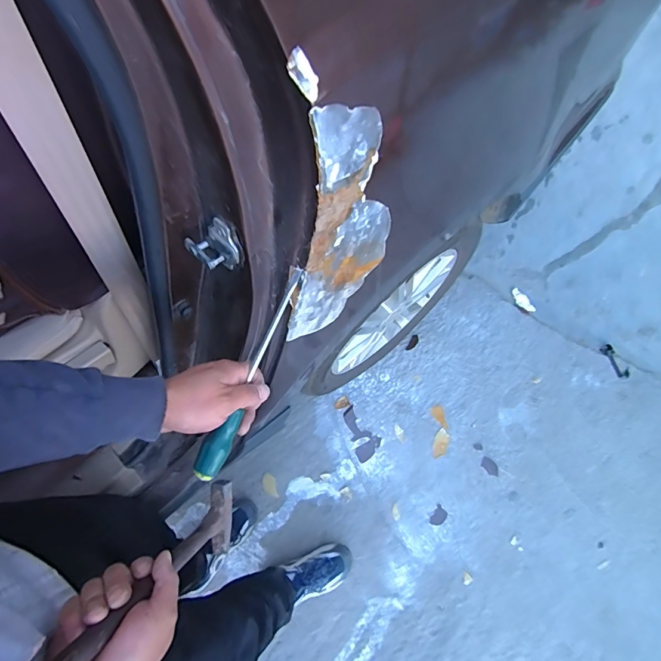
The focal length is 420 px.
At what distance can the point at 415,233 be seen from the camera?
2.699 feet

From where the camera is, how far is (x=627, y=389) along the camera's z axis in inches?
52.92

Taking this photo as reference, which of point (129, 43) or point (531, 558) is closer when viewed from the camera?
point (129, 43)

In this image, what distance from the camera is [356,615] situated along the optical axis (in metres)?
1.141

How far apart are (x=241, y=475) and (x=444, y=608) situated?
68.2cm

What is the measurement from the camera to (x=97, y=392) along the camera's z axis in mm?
361

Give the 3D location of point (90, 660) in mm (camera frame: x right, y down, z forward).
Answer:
(-190, 261, 329)

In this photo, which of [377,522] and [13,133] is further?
[377,522]

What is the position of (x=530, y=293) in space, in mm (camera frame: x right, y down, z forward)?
(703, -131, 1465)

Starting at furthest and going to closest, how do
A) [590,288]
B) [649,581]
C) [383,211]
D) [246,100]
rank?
[590,288]
[649,581]
[383,211]
[246,100]

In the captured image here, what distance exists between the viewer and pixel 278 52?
0.290 m

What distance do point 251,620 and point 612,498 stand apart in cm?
107.5

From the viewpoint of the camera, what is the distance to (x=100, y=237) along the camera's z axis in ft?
1.776

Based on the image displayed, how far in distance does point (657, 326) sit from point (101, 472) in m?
1.705

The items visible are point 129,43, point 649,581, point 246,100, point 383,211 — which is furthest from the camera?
point 649,581

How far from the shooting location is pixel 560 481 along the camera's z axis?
4.099ft

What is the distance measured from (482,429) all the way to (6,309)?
4.051 feet

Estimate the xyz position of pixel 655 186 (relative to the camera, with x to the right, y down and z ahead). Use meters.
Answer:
(1.247, -0.553, 1.595)

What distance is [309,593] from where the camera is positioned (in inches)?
42.92

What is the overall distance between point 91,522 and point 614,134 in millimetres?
2114

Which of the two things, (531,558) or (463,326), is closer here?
(531,558)

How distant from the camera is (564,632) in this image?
3.682 feet

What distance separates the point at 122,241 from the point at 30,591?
1.309 ft
